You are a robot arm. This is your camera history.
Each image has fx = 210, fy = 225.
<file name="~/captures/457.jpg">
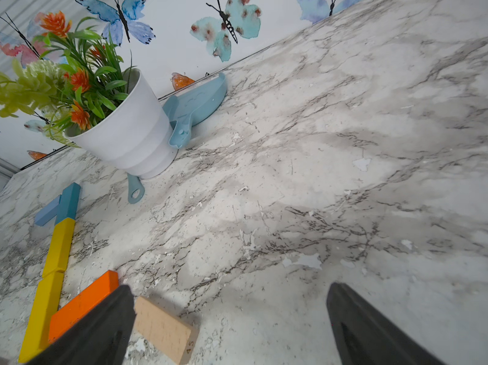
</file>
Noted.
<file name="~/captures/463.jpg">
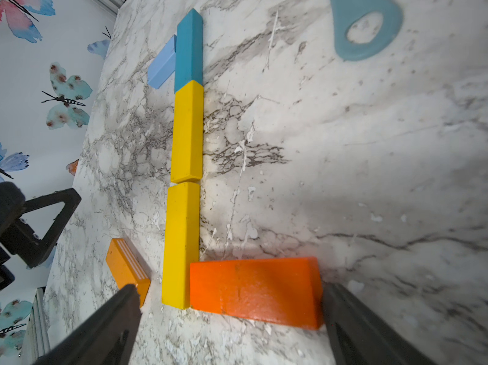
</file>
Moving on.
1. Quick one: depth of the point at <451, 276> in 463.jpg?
8.5 centimetres
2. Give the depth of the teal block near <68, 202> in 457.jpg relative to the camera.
35.3 centimetres
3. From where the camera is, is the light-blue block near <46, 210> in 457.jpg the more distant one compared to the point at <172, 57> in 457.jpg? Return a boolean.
false
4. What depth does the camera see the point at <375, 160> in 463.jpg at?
10.6 centimetres
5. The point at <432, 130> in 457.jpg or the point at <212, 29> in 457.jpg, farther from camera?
the point at <212, 29> in 457.jpg
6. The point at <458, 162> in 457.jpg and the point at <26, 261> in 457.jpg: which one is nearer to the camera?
the point at <458, 162> in 457.jpg
